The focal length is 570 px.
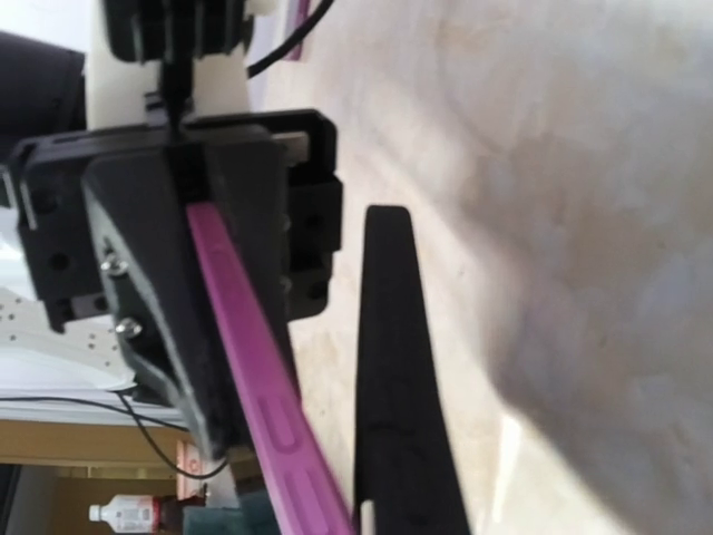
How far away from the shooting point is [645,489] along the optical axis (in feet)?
0.369

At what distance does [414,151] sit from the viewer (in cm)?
24.5

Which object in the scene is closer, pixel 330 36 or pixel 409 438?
pixel 409 438

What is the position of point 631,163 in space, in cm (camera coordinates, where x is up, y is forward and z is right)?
(2.5, 12.5, 6.6)

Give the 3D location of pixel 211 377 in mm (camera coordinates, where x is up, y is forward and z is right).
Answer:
(-21, 106, -27)

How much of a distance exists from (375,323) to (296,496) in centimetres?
3.5

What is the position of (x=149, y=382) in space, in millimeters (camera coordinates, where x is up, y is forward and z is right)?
(-31, 148, -55)

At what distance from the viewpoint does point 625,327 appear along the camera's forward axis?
0.407ft

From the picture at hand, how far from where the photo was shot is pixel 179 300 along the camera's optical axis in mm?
115

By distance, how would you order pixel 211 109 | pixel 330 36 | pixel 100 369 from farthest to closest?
pixel 100 369 → pixel 330 36 → pixel 211 109

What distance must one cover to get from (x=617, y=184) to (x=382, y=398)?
88 mm

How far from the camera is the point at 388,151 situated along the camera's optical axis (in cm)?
27.6

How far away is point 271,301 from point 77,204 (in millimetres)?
67

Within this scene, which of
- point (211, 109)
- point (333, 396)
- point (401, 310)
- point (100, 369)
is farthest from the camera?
point (100, 369)

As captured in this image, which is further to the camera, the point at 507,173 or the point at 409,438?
the point at 507,173

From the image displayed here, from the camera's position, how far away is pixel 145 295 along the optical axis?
0.123m

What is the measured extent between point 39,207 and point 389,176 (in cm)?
17.0

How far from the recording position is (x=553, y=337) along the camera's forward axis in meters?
0.149

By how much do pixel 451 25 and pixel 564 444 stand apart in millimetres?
164

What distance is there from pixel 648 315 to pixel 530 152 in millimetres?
66

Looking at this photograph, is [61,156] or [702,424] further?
[61,156]

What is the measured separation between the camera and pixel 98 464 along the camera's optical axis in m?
1.731

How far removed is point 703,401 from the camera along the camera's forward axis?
0.333 feet
